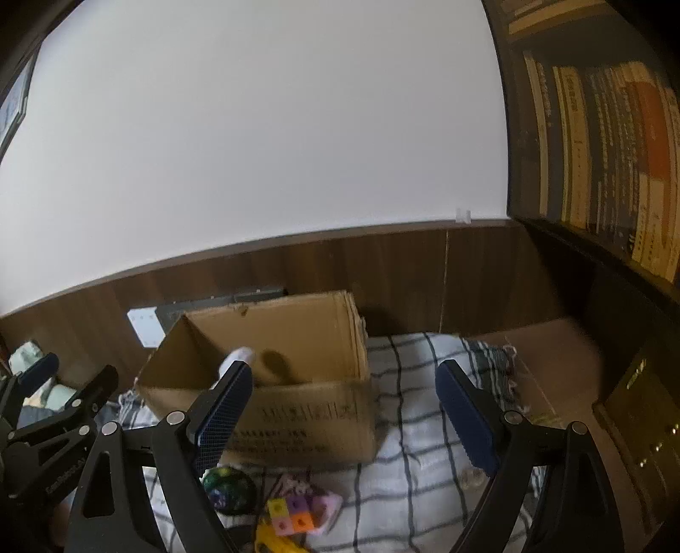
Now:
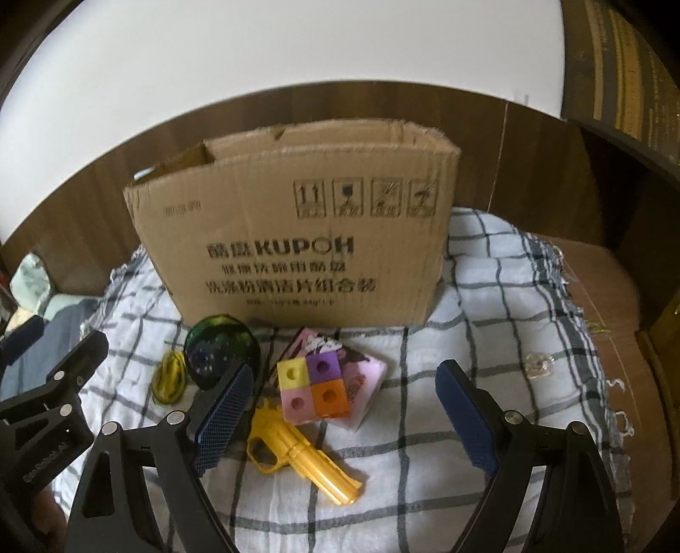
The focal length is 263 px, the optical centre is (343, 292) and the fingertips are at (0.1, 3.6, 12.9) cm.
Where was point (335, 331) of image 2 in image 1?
[306, 469]
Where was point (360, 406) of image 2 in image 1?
[325, 522]
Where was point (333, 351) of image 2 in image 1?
[303, 492]
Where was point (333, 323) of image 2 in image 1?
[305, 462]
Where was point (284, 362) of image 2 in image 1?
[271, 501]
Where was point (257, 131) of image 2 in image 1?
[226, 307]
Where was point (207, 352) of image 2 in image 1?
[220, 494]
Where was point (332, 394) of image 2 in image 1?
[303, 522]
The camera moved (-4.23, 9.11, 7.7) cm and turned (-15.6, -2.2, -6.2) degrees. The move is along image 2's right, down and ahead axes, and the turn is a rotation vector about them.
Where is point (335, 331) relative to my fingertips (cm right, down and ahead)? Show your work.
Match in image 1: (306, 469)
Lens distortion: too large to triangulate
Depth by eye ~ 22.3 cm
Right of the camera = (x - centre x) * depth / focal length = (335 - 343) * 22.3 / 263 = -0.7 cm
Down from the camera = (y - centre y) * depth / focal length = (331 - 292) * 22.3 / 263 = 3.3 cm
Offset = (right, down, depth) - fingertips = (-0.7, 3.3, 22.3) - (0.1, 3.6, 12.9) = (-0.8, -0.3, 9.4) cm
Between the fingers? no
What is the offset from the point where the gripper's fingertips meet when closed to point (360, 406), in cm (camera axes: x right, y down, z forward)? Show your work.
Match in image 1: (325, 522)
Lens distortion: too large to triangulate
Depth by eye ~ 16.0 cm
Right of the camera ~ 1.1 cm
Down from the camera ~ 7.4 cm
Offset = (right, down, depth) - fingertips = (1.1, 7.4, 16.0) - (0.1, 3.6, 12.9) = (1.0, 3.8, 3.1) cm
Between the fingers? no
